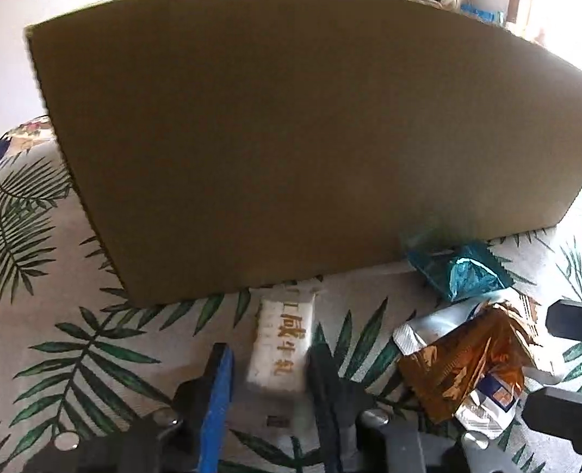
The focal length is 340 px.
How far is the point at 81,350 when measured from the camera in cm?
11.9

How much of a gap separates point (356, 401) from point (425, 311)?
7.9cm

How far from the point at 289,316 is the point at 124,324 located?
0.074 m

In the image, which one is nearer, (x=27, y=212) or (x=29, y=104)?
(x=27, y=212)

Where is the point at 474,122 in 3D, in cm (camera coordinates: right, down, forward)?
(7.0, -4.5, 10.9)

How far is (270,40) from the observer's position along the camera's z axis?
0.072m

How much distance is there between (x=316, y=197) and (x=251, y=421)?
0.084m

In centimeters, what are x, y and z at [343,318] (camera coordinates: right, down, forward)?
(2.3, 3.5, 14.1)

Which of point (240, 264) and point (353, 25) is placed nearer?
point (353, 25)

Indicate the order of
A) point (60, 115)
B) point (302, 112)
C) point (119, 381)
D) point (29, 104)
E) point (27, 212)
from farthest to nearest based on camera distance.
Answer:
point (29, 104) > point (27, 212) > point (119, 381) > point (302, 112) > point (60, 115)

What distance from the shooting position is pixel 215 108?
82mm

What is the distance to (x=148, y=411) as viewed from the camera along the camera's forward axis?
0.343 feet

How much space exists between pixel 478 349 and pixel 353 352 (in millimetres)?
52

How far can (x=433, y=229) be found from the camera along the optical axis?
0.154 m

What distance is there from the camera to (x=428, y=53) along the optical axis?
0.083m

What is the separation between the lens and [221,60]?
0.239ft

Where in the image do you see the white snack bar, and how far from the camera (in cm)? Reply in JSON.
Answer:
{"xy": [283, 347], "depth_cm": 11.4}

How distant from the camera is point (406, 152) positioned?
11.2 centimetres
